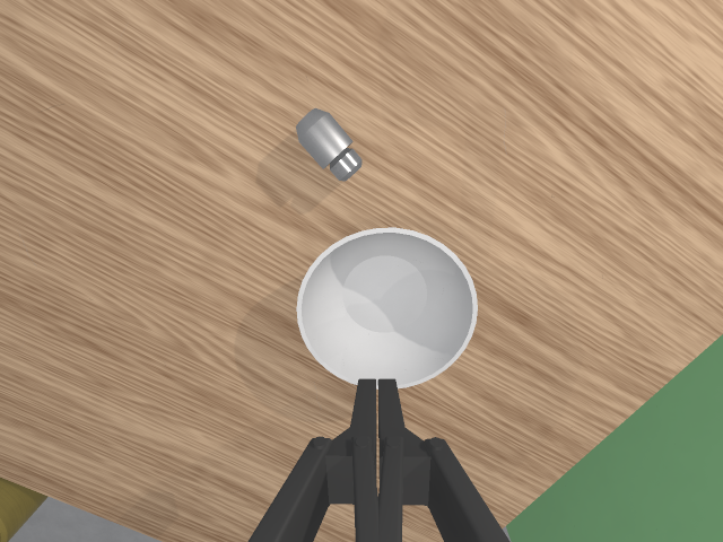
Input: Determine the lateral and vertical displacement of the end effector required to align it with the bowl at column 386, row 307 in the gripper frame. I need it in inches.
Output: 0.3 in right / 0.1 in up.
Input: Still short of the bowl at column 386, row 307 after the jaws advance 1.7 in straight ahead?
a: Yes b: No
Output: a
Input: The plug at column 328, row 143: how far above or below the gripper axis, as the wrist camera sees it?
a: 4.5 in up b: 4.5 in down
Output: a
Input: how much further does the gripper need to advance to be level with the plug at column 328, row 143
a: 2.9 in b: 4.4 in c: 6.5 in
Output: a
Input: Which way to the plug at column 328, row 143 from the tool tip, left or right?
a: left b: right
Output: a
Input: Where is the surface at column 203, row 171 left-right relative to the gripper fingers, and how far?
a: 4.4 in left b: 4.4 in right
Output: a
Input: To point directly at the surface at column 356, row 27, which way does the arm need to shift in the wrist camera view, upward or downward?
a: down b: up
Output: b
